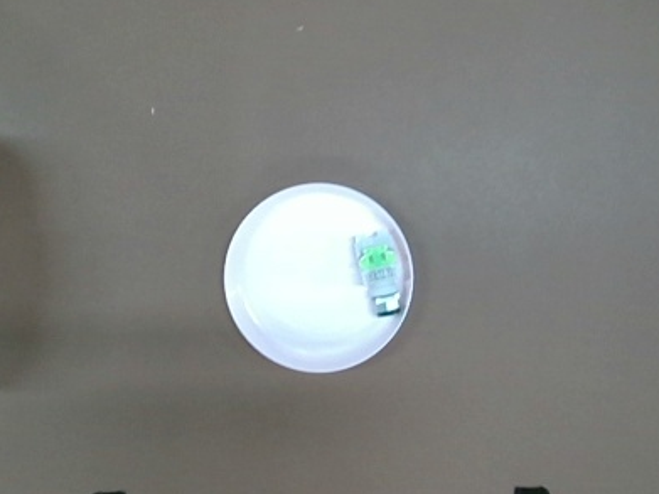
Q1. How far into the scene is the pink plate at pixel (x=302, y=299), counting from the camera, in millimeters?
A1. 649

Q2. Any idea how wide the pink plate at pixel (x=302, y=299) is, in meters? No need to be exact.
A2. 0.18

